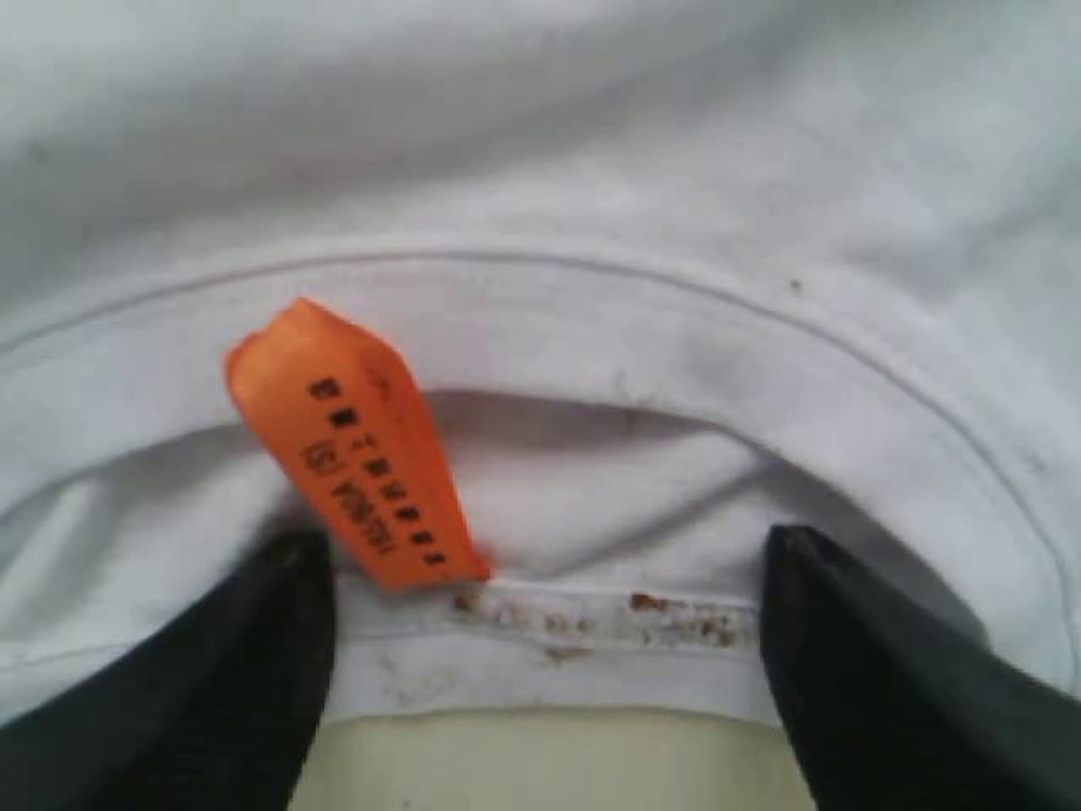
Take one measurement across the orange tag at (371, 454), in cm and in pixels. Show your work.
Actual size: about 1.8 cm
Endpoints: (310, 503), (430, 409)
Size in pixels = sqrt((430 - 310)^2 + (503 - 409)^2) = 152 px
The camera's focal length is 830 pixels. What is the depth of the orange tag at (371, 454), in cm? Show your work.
Depth = focal length * actual size / size in pixels = 830 * 1.8 / 152 = 9.8 cm
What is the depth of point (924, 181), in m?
0.101
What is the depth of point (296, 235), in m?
0.094
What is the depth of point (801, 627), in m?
0.104
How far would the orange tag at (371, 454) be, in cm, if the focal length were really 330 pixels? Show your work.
Depth = focal length * actual size / size in pixels = 330 * 1.8 / 152 = 3.9 cm
